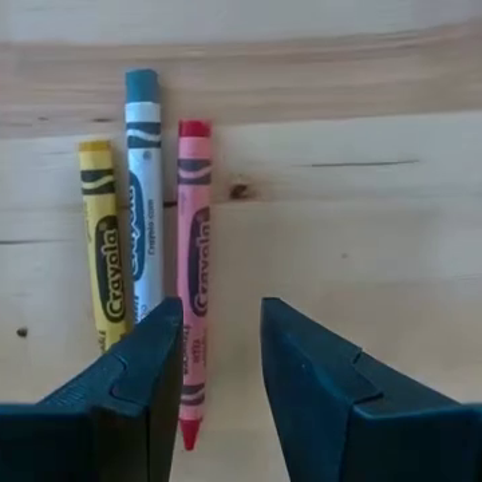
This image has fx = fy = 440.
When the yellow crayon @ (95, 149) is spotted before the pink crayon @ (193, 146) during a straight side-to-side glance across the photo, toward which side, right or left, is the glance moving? right
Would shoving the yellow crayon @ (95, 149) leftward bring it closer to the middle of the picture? no
